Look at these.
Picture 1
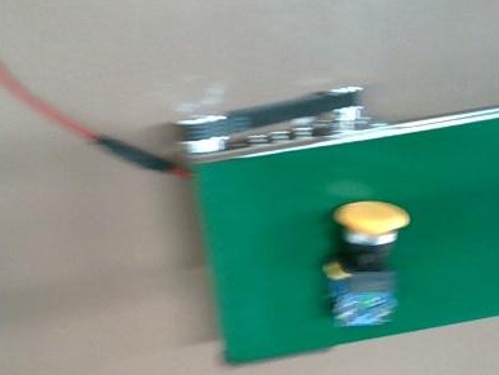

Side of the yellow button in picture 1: right.
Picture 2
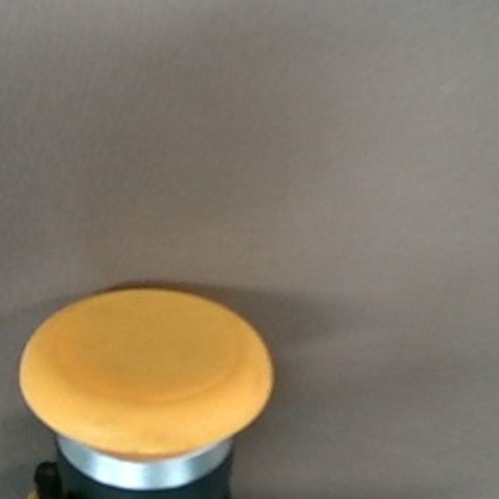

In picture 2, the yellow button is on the left.
